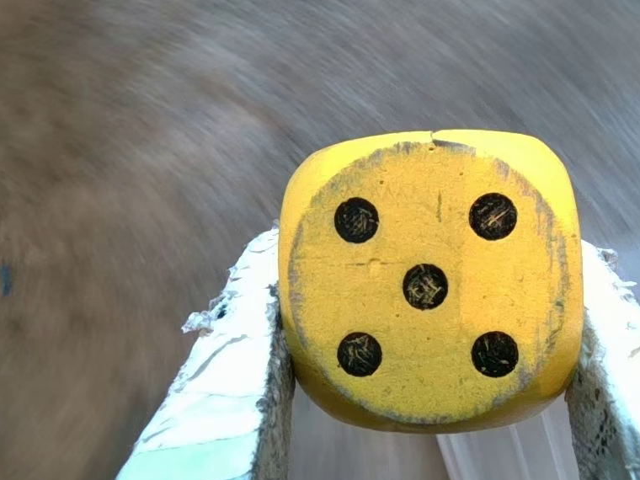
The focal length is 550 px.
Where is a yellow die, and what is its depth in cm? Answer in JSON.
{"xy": [429, 239], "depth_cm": 8.3}
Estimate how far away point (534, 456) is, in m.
0.235
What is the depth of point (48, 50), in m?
0.218
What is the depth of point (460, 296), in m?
0.084
